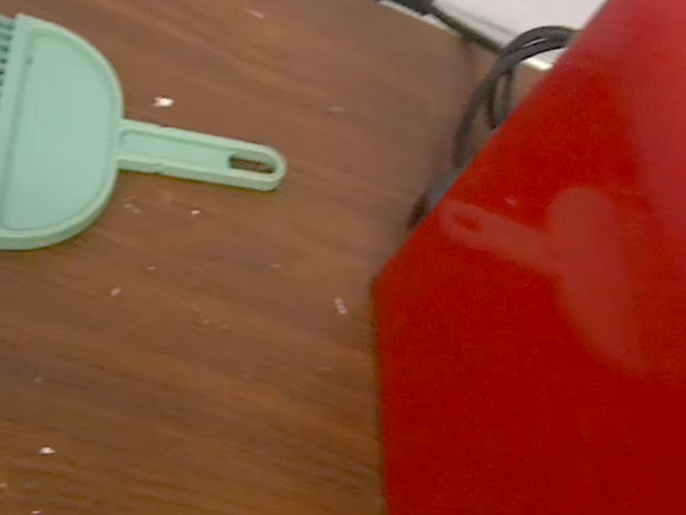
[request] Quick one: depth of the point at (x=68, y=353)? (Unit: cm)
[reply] 29 centimetres.
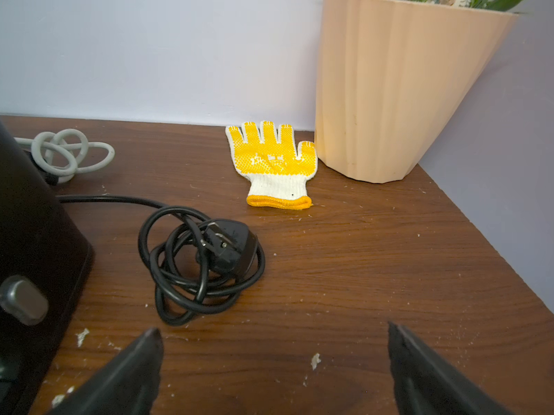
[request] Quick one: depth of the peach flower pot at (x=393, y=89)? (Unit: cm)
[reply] 24 centimetres.
